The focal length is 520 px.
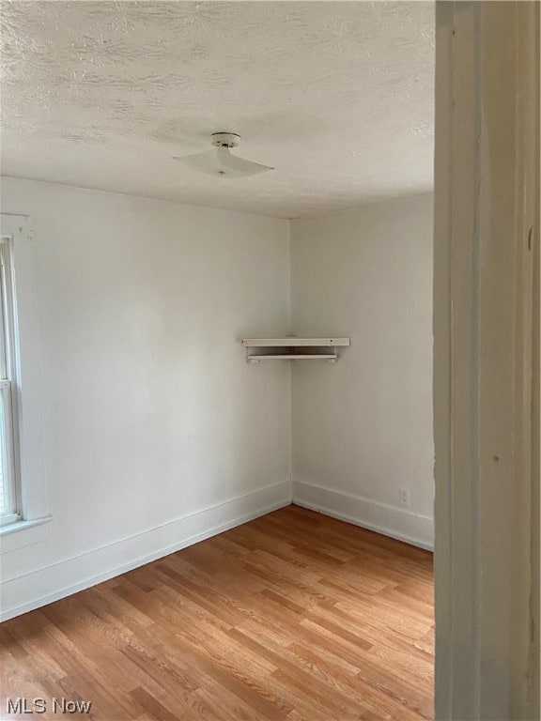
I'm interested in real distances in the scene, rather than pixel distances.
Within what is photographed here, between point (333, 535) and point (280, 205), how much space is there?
2334 mm

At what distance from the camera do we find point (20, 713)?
213 centimetres

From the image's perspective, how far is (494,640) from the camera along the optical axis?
58cm

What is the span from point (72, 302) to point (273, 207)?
4.97 ft

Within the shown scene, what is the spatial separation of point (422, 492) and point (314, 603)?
3.63 feet

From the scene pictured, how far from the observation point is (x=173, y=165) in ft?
8.18

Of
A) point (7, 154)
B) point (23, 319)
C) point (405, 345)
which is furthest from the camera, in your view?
point (405, 345)

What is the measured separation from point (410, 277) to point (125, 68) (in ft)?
7.94

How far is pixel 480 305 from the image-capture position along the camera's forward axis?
557mm

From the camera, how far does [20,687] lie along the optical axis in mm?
2262

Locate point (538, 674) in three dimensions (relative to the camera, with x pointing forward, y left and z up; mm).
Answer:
(569, -292, -342)

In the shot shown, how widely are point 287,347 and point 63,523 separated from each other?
204cm

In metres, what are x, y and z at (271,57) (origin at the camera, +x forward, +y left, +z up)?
(1.39, 0.00, 0.81)

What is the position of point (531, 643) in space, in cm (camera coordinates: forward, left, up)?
(57, -28, -31)

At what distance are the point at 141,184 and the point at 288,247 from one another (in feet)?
5.00

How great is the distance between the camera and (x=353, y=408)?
3854 mm

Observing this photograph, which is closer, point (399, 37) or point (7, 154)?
point (399, 37)

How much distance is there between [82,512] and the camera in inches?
120

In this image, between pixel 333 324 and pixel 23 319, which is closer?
pixel 23 319

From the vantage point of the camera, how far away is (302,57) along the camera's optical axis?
1.40 m

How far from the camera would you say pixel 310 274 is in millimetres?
4027

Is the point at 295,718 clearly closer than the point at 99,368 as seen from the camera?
Yes

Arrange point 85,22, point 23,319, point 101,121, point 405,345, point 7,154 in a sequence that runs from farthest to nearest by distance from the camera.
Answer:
point 405,345
point 23,319
point 7,154
point 101,121
point 85,22
